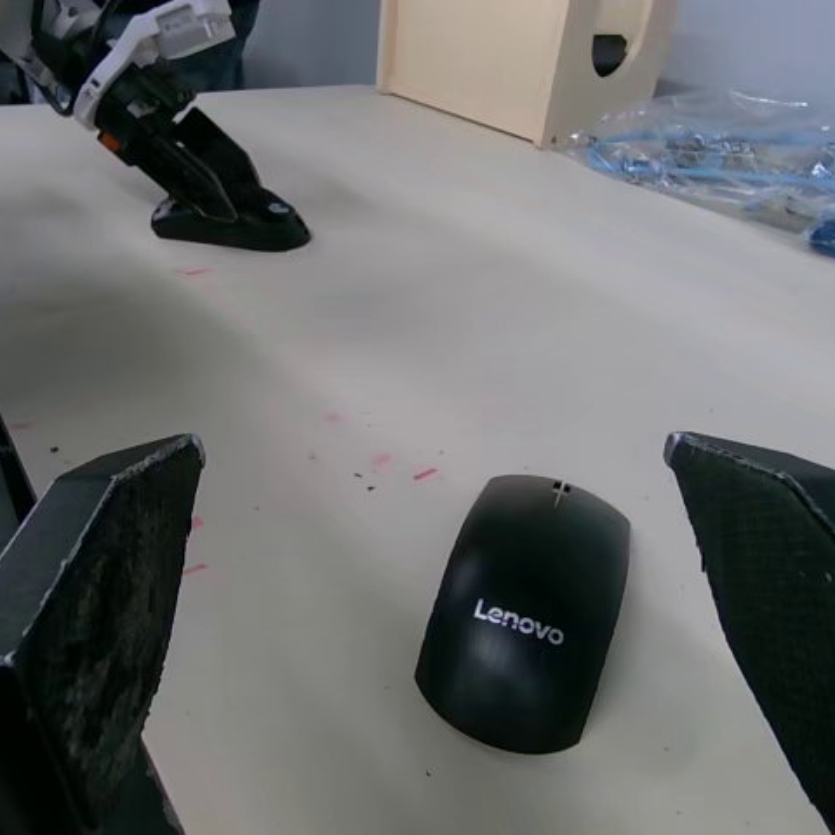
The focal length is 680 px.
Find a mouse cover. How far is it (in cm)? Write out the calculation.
Position in the image: (526, 609)
Opposite edges: (440, 587), (611, 640)
Span in pixels = √((611 − 440)² + (640 − 587)²) = 179 px
True span ≈ 5.1 cm
Distance = focal length × true span / span in pixels = 680 × 5.1 / 179 = 19.4 cm
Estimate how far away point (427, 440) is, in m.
0.29
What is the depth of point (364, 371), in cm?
33.4
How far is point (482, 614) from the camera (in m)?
0.19
